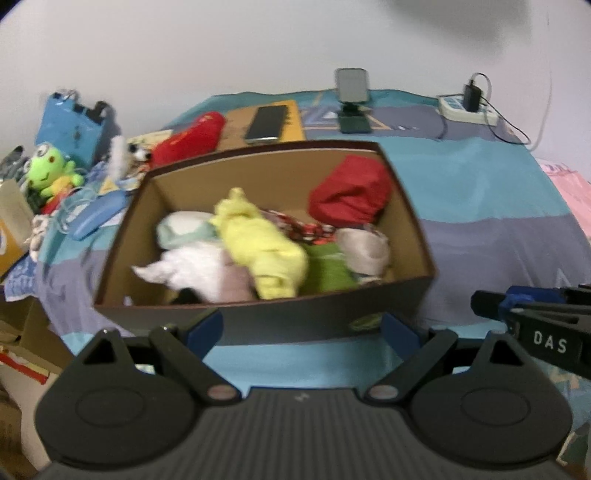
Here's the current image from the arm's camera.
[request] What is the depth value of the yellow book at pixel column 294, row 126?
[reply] 56.3 centimetres
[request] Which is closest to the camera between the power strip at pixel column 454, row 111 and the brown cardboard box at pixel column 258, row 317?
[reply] the brown cardboard box
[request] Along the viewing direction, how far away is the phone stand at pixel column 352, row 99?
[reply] 53.3 centimetres
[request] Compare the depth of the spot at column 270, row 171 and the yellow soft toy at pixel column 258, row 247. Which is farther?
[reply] the spot at column 270, row 171
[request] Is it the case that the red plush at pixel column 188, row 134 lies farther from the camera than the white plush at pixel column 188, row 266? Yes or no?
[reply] yes
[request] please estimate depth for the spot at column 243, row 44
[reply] 51.5 centimetres
